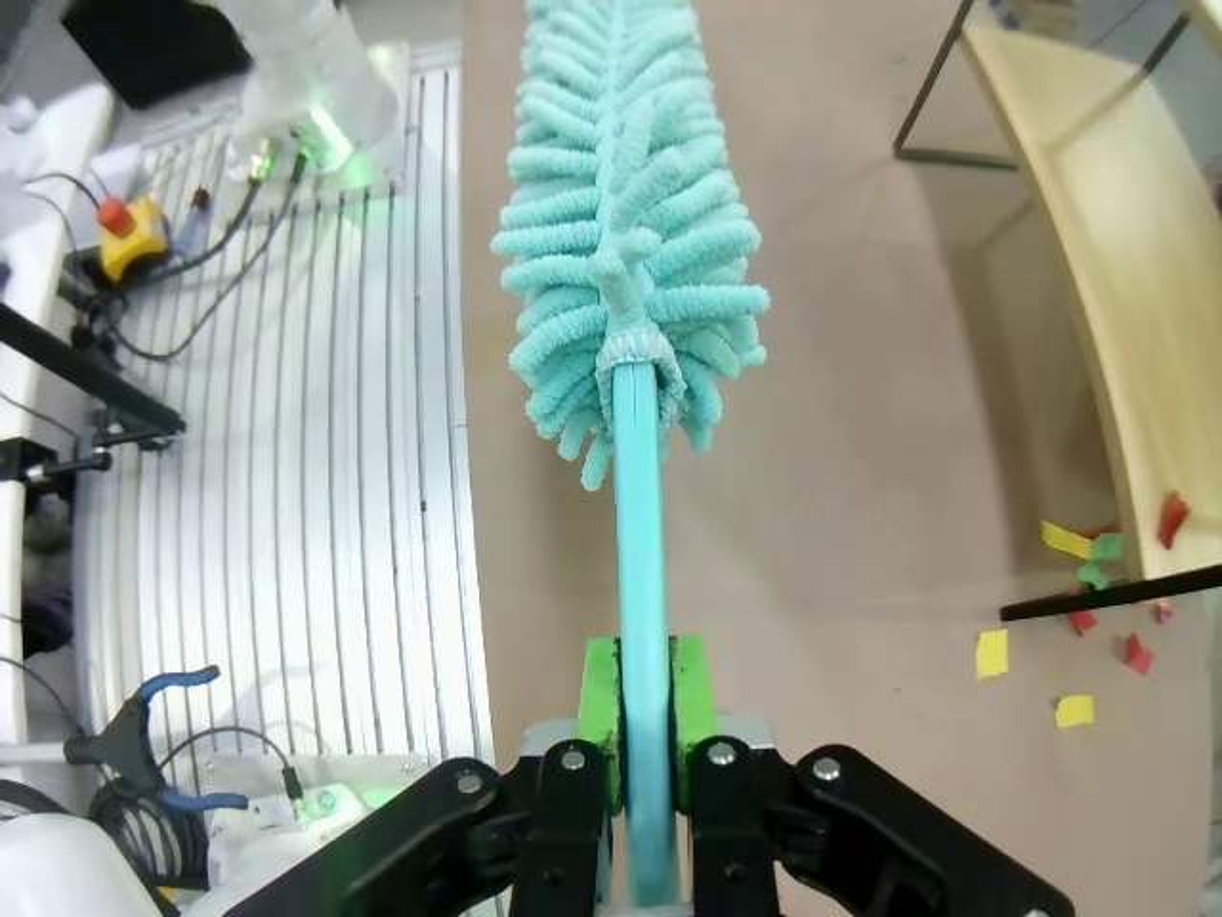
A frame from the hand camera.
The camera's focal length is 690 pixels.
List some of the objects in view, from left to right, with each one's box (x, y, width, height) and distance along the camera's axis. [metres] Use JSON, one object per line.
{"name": "light wooden shelf", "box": [964, 29, 258, 550], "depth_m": 0.333}
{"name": "yellow paper piece", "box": [976, 629, 32, 51], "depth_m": 0.429}
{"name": "yellow paper piece", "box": [1041, 522, 51, 38], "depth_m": 0.445}
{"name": "yellow paper piece", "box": [1056, 695, 38, 35], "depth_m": 0.415}
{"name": "green paper piece", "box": [1077, 562, 32, 28], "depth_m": 0.437}
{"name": "green paper piece", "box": [1090, 533, 35, 29], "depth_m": 0.440}
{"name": "red paper piece", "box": [1127, 634, 28, 42], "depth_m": 0.421}
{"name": "red paper piece", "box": [1157, 491, 33, 59], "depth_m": 0.286}

